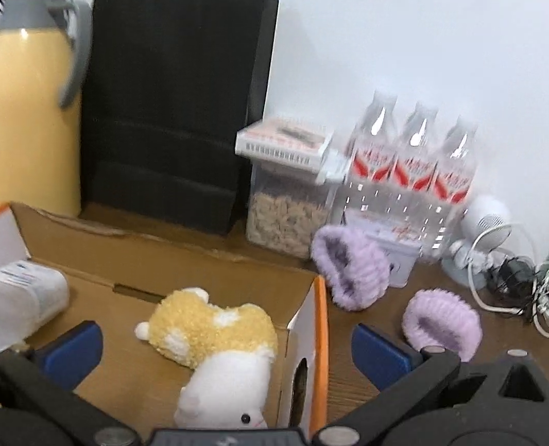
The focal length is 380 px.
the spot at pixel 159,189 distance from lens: 50.0 centimetres
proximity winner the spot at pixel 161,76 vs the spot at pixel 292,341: The spot at pixel 292,341
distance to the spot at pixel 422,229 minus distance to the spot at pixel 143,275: 18.2 centimetres
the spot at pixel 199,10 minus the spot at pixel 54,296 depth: 12.8 centimetres
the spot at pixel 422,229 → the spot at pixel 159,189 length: 37.7 centimetres
